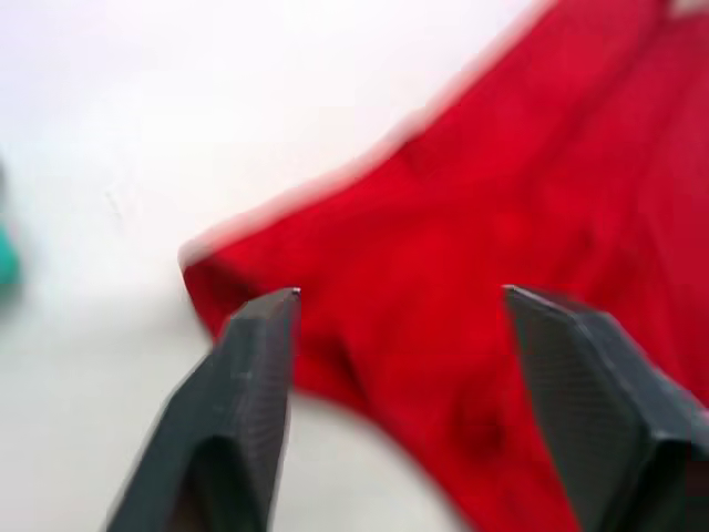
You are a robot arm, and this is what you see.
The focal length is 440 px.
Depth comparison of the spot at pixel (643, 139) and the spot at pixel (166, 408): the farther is the spot at pixel (643, 139).
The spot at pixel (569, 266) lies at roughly 17.8 centimeters from the camera.
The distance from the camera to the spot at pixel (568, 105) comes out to 23.4 centimeters.
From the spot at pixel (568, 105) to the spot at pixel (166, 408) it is 24.8 centimeters.
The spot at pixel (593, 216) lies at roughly 19.4 centimeters from the camera.
